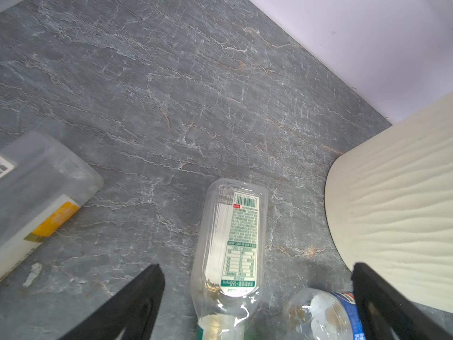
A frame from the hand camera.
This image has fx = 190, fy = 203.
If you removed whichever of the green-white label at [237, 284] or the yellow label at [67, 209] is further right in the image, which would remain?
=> The yellow label
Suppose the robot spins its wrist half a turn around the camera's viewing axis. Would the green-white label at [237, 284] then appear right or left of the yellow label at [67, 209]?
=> Left
